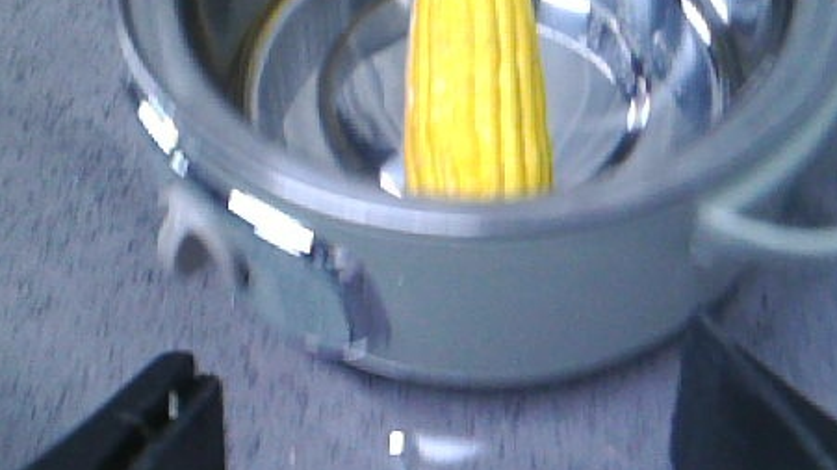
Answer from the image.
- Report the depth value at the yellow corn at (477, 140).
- Somewhere near 297 millimeters.
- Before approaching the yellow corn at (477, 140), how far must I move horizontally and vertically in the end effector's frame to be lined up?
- The alignment correction needed for the yellow corn at (477, 140) in the gripper frame is 13 millimeters right and 27 millimeters down.
